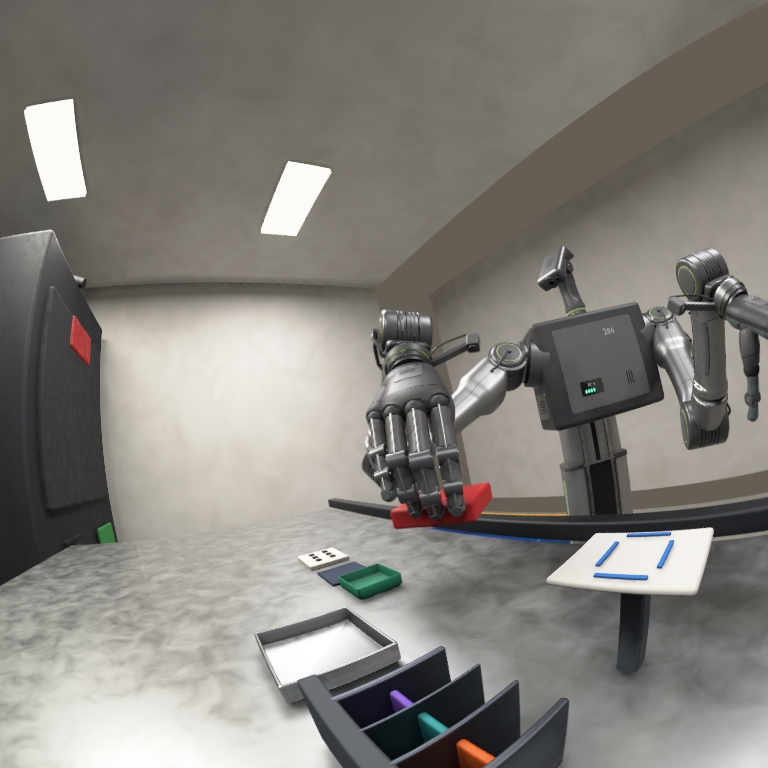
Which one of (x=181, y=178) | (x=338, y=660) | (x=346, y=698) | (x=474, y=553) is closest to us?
(x=346, y=698)

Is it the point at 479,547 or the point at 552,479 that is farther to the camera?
the point at 552,479

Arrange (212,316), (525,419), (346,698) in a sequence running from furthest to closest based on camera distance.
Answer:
1. (525,419)
2. (212,316)
3. (346,698)

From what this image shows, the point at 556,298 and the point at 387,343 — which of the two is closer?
the point at 387,343

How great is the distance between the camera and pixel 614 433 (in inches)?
36.17

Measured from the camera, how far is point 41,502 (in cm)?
106.7

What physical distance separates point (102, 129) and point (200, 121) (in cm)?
71.2

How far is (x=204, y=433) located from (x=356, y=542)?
2.83m

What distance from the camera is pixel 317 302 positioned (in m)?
4.22

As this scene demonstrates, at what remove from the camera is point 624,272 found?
2809 mm

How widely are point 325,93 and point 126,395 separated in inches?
128.28

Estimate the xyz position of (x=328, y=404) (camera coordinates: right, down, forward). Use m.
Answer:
(-0.656, 0.242, 3.966)

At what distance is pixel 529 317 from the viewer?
12.995 ft

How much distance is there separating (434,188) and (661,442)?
132.99 inches

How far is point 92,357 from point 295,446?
233.0cm

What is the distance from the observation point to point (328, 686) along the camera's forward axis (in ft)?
0.93

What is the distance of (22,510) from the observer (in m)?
0.92

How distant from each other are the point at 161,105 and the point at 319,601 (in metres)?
2.60

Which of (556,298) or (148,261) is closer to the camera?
(148,261)

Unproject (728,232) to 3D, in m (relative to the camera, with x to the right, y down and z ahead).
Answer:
(3.193, -1.404, 1.727)

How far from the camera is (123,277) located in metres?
2.84

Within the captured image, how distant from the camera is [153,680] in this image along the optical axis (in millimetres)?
259

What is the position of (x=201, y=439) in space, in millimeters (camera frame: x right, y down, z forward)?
(-1889, 574, 3127)
